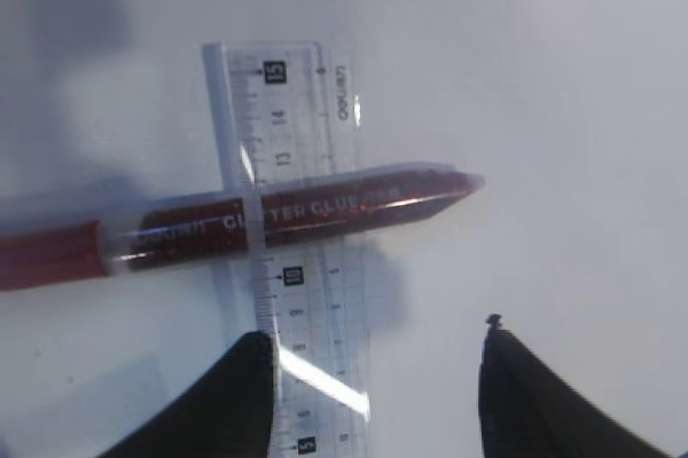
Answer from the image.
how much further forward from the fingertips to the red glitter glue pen 1.3 inches
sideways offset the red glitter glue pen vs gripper left by 0.3 inches
